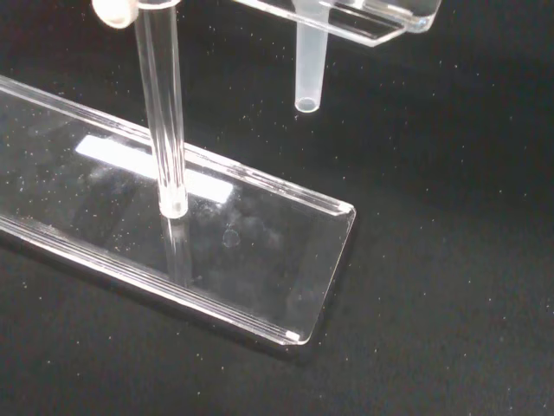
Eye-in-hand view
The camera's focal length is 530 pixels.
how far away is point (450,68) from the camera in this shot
Approx. 16.6 in
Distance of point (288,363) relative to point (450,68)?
Approx. 11.0 in
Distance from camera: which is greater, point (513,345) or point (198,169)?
Point (198,169)
